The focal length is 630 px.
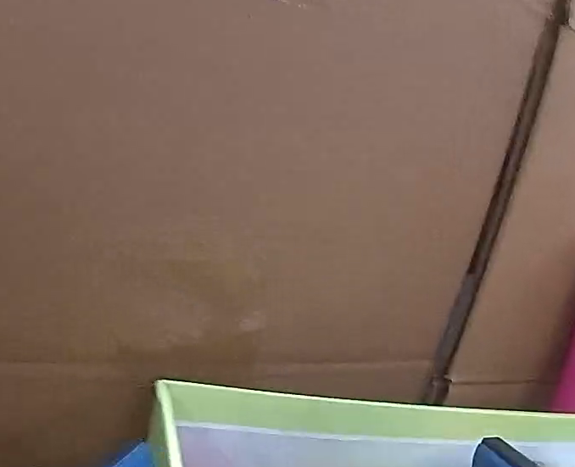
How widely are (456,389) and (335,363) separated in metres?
0.097

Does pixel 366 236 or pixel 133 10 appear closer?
pixel 133 10

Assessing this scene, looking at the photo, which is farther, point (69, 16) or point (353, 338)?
point (353, 338)

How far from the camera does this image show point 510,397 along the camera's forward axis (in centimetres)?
39.4

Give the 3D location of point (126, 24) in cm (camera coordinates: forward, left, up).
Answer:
(21.9, 5.9, 7.8)

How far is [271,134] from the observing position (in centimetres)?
26.2

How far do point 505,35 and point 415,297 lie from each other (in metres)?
0.146

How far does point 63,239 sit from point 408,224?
165 mm

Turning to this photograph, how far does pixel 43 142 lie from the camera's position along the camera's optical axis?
0.219 m

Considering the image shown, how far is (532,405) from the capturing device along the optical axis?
0.408 metres

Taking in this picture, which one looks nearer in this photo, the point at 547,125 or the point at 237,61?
the point at 237,61

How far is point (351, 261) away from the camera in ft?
0.993

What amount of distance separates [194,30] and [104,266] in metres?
0.098

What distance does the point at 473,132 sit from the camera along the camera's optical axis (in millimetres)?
311

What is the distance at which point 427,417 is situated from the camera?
29.2cm

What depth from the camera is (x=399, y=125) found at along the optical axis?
0.290m

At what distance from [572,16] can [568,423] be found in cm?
22.7

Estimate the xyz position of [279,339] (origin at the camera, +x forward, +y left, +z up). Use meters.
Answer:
(0.297, 0.004, -0.050)

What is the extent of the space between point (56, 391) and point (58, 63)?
0.440 feet

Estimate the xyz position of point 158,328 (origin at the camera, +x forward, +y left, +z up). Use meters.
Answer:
(0.265, 0.056, -0.040)

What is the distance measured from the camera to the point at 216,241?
26.6 cm
